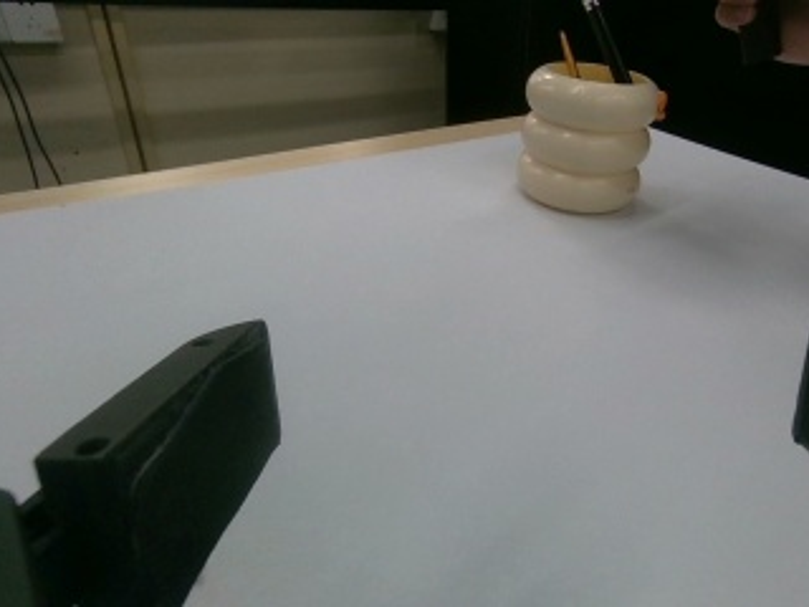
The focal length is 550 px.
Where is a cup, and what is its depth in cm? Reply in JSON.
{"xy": [585, 137], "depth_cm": 40.0}
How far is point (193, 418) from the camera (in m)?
0.06
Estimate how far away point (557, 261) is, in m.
0.37
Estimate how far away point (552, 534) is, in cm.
19.5
